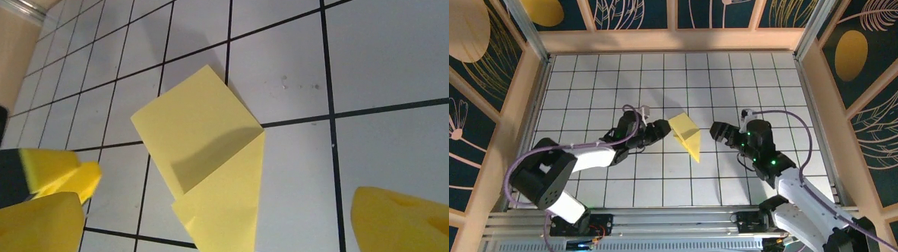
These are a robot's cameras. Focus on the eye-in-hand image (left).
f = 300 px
What's the forward offset of the paper at pixel (208, 152) from the fingertips along the tool axis (millimetres)? Reply in plain English. -> Approx. 151 mm.
Give the horizontal offset in the image from the fingertips to the paper at pixel (208, 152). Measure in millimetres. Reply in plain English. -> 2 mm left or so.
